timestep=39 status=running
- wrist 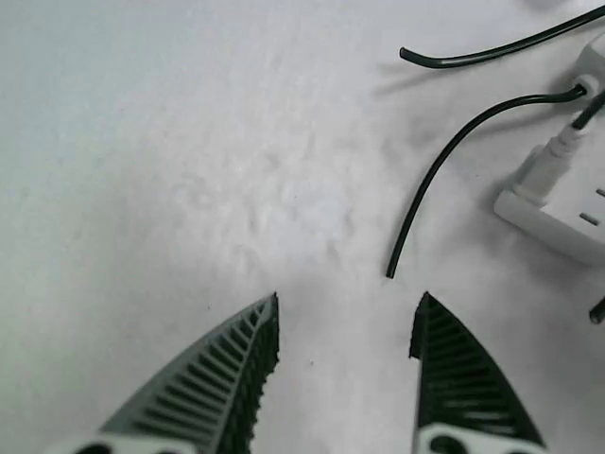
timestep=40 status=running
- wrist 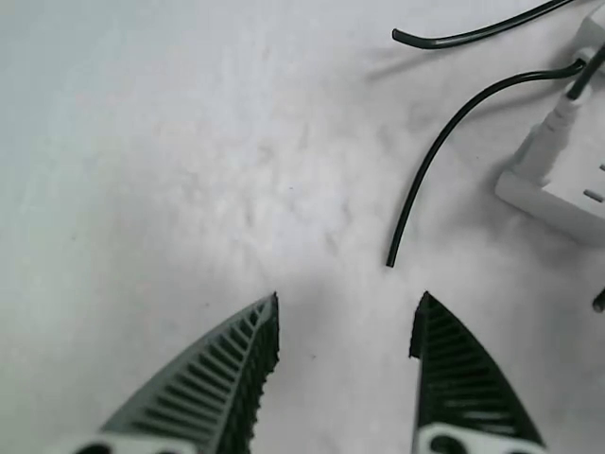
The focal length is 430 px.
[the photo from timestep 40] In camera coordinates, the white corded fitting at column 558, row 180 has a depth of 148 millimeters.
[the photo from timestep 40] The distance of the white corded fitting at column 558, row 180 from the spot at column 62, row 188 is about 204 millimeters.
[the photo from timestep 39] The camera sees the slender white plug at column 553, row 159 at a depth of 138 millimeters.
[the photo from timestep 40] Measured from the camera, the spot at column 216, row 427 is 81 millimeters away.
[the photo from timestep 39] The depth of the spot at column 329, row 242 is 174 millimeters.
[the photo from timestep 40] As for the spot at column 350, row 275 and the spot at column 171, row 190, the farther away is the spot at column 171, row 190.
